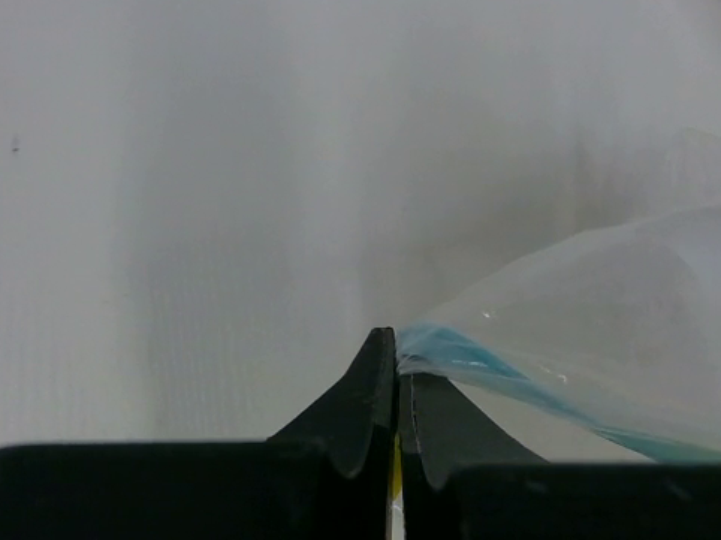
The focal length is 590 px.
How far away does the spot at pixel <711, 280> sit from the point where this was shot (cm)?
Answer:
30.0 centimeters
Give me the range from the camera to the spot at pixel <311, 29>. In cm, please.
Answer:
25.5 centimeters
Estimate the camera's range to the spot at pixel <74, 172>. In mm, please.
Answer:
226 millimeters
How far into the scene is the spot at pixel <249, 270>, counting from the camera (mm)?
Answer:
242 millimeters
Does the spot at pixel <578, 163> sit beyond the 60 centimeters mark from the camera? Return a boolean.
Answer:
false
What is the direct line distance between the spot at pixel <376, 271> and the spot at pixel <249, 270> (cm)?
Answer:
5.5 centimeters
